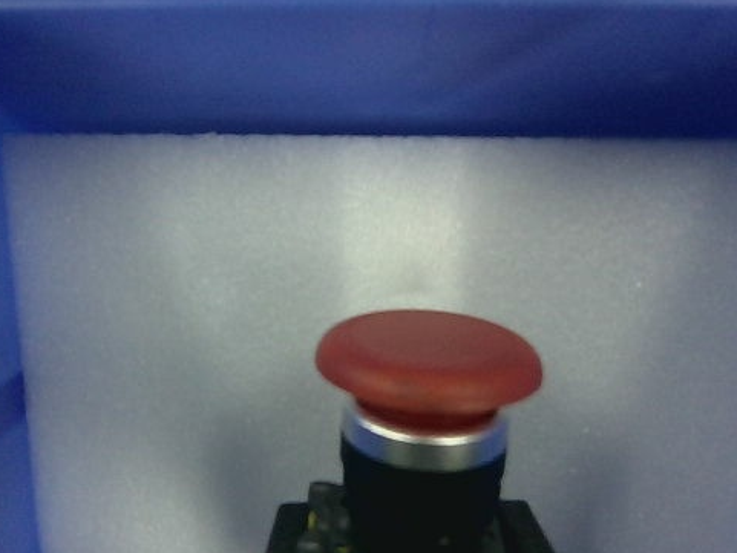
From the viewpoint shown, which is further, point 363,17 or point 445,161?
point 445,161

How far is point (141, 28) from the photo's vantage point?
0.117m

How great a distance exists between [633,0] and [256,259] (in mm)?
87

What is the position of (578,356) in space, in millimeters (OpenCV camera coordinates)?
(46, 17, 156)

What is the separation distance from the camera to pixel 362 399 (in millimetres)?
126

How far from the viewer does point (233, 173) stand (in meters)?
0.150

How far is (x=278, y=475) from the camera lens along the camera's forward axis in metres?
0.163

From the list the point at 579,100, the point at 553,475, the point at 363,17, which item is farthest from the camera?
the point at 553,475

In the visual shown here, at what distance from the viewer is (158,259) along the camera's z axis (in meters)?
0.154

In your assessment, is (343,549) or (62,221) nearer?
(343,549)

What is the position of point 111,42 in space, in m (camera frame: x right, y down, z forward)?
(-0.044, -0.040, 0.121)

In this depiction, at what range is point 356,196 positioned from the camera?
0.151 meters

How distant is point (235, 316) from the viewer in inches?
6.14

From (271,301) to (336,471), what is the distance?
43 mm

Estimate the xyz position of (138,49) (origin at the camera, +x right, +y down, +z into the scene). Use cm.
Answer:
(-4.0, -3.9, 12.3)

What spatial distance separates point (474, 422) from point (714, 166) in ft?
0.243

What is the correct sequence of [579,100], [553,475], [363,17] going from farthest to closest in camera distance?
[553,475] > [579,100] > [363,17]

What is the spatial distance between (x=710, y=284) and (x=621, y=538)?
6.1 cm

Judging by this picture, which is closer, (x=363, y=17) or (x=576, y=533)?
(x=363, y=17)

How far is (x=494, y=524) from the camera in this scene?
138mm

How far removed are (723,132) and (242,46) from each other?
0.099m

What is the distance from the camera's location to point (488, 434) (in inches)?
4.98
